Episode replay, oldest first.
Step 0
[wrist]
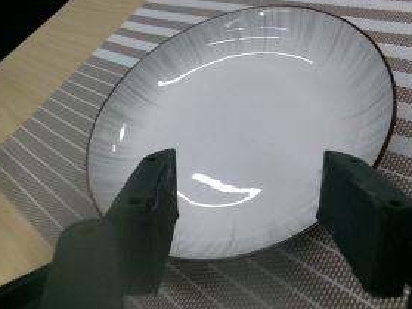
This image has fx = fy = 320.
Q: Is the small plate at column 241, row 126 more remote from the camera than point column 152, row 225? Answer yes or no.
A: Yes
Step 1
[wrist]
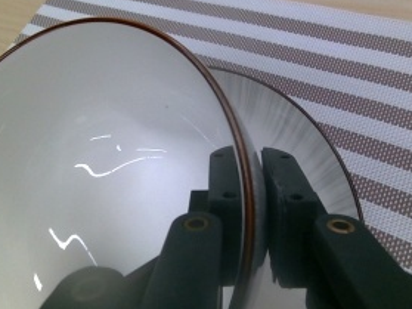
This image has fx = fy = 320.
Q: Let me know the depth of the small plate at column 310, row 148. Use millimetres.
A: I'd say 146 mm.
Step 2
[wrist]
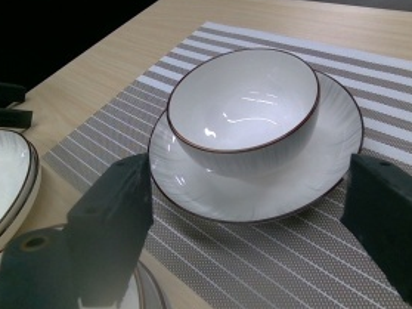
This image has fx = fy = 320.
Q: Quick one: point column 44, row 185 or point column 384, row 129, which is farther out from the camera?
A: I think point column 44, row 185.
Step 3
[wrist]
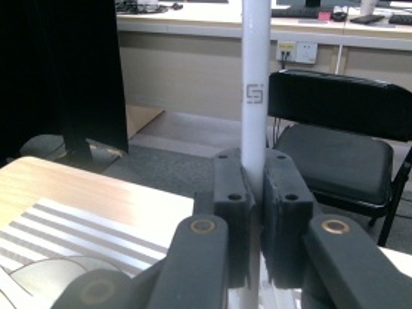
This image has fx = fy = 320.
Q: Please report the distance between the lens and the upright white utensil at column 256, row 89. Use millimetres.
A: About 86 mm.
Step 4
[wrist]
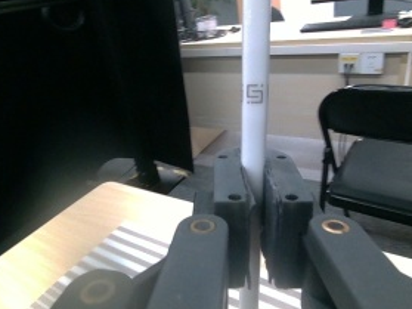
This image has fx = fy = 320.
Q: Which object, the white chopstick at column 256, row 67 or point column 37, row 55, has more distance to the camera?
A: Point column 37, row 55 is more distant.
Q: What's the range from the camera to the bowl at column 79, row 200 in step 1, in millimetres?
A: I'd say 190 mm.
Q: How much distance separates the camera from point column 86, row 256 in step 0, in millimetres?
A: The camera is 62 mm from point column 86, row 256 in step 0.
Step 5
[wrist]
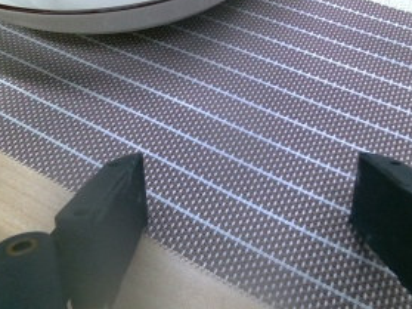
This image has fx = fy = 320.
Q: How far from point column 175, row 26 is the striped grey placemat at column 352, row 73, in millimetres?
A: I get 85 mm.
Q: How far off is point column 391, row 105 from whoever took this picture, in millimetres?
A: I'd estimate 126 mm.
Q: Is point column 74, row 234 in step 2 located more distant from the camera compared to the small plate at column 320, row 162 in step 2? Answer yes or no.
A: No
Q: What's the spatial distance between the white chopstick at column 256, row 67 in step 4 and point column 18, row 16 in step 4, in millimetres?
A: Roughly 1585 mm in a straight line.
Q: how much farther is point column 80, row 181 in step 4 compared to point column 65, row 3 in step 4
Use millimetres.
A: Around 255 mm, I think.
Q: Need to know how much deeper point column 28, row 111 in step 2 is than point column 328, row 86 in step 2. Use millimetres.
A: My estimate is 125 mm.
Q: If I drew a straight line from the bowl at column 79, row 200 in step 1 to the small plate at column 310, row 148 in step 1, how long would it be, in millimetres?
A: About 133 mm apart.
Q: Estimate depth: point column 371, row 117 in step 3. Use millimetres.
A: I'd estimate 762 mm.
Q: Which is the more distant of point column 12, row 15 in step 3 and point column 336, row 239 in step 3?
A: Farther: point column 12, row 15 in step 3
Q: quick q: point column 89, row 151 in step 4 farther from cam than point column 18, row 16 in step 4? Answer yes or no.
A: Yes
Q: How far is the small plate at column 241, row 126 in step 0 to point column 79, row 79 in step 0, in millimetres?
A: It comes to 200 mm.
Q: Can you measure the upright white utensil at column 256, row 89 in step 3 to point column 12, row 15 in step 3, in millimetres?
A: Looks like 1783 mm.
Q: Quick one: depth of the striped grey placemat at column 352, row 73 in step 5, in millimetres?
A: Roughly 135 mm from the viewpoint.
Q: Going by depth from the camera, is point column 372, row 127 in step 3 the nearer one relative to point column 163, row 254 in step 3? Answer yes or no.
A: No
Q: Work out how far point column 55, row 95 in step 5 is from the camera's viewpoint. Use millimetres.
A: It's about 137 mm away.
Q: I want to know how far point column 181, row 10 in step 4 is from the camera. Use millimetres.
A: Roughly 1963 mm.
